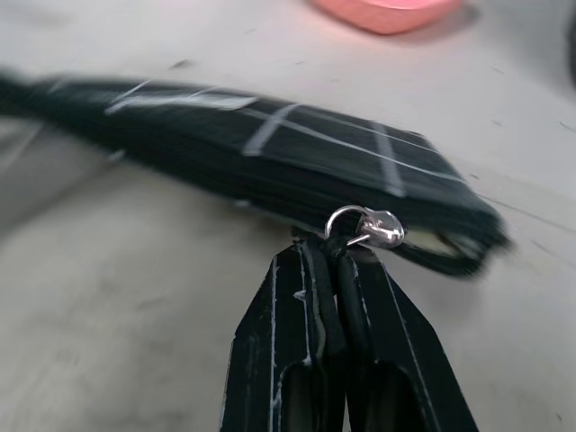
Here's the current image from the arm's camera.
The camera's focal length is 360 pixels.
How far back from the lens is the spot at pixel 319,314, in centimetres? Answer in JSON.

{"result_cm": 6.5}

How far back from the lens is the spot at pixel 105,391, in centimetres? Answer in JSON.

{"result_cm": 11.3}

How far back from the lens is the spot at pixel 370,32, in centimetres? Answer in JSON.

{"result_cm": 28.3}

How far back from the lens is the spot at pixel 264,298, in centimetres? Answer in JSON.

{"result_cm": 6.9}

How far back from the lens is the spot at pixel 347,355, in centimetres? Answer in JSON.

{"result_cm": 6.1}

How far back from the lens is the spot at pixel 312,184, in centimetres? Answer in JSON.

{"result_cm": 10.0}

